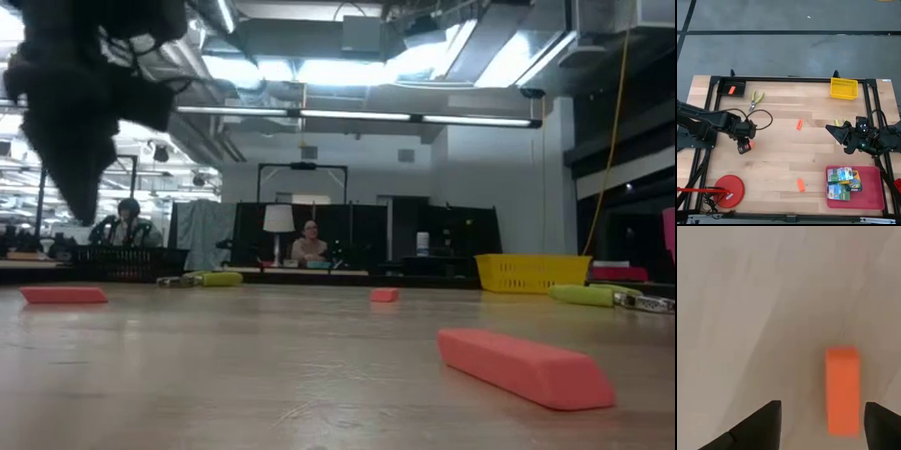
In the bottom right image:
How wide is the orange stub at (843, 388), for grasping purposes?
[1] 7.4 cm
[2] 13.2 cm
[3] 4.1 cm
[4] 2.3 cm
4
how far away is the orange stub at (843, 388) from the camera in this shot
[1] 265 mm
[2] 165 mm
2
